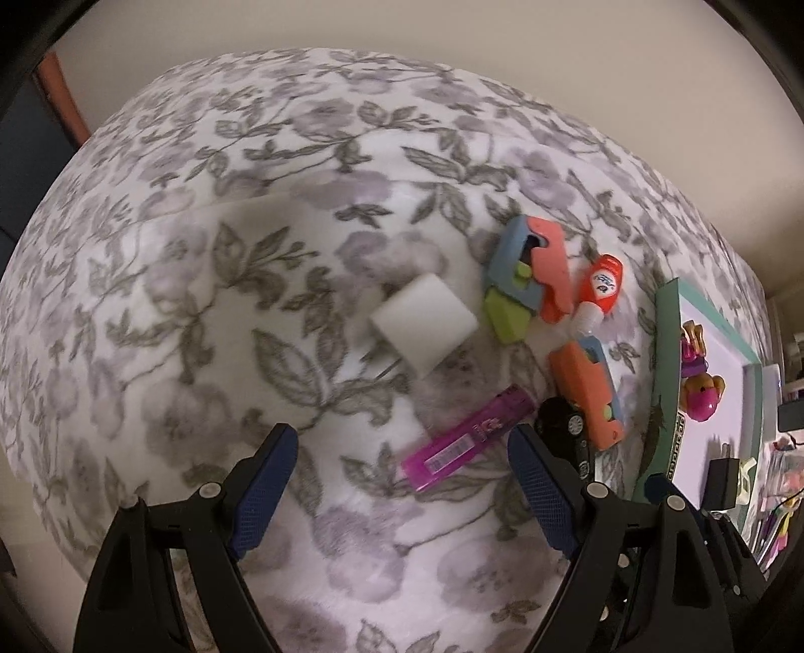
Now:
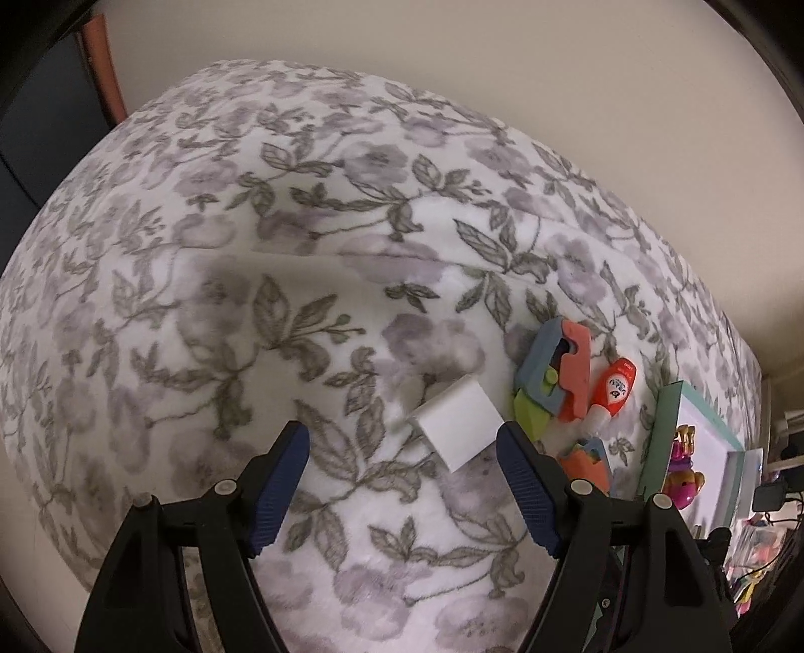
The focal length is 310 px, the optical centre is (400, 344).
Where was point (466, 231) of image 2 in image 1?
[415, 154]
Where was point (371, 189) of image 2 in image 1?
[319, 136]
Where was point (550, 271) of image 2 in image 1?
[510, 180]
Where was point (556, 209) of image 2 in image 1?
[510, 129]
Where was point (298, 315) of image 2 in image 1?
[253, 250]
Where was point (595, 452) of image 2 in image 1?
[592, 353]
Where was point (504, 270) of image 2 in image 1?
[458, 182]
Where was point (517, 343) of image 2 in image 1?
[482, 247]
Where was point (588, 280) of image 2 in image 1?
[553, 185]
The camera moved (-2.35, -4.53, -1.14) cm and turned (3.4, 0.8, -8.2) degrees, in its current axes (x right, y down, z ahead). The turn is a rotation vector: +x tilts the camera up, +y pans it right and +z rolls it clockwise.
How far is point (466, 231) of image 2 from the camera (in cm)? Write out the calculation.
Match in image 1: (415, 154)
Lens distortion: too large to triangulate
Depth ≈ 23.6 cm
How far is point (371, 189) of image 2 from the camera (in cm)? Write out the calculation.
Match in image 1: (319, 136)
Lens distortion: too large to triangulate
Depth ≈ 23.9 cm
